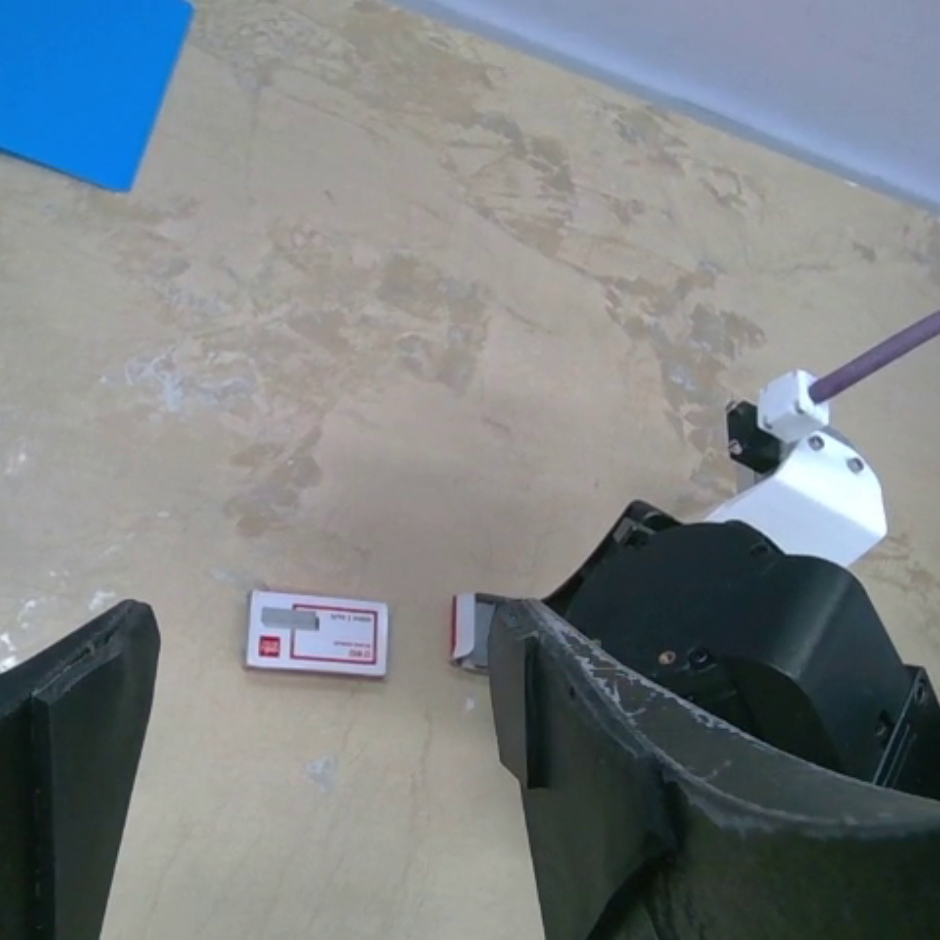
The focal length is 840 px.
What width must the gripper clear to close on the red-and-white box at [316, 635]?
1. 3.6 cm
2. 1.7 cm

1

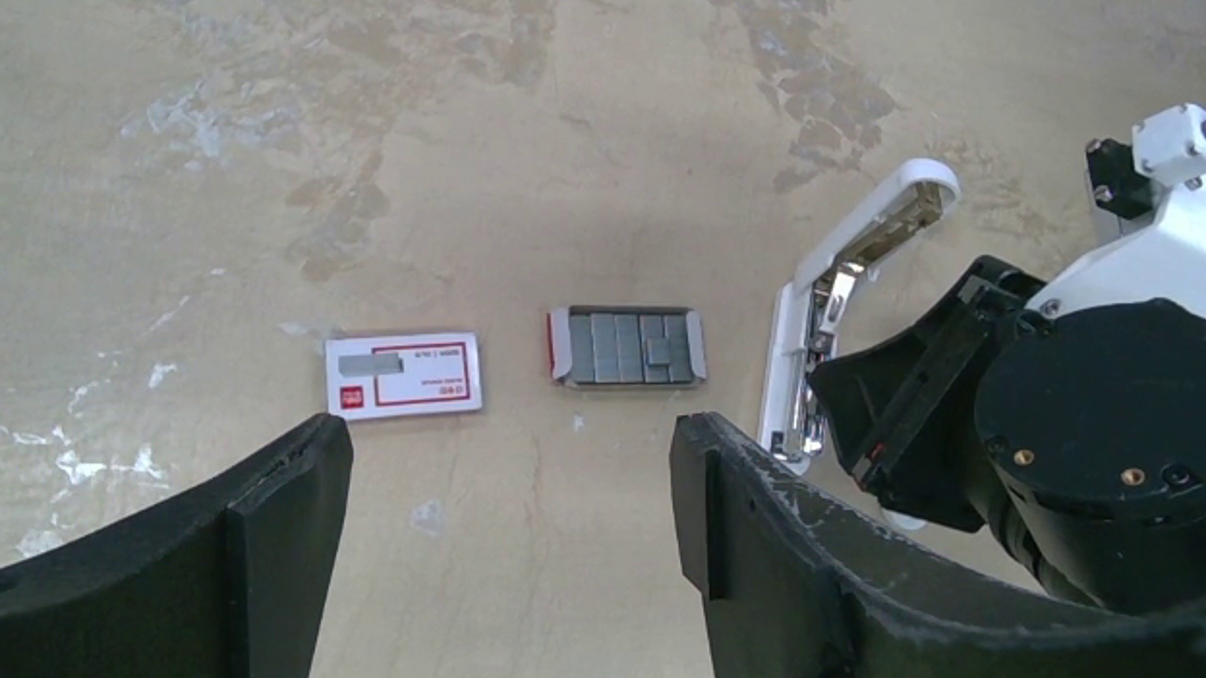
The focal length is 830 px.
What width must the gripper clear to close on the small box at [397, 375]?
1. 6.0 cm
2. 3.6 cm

2

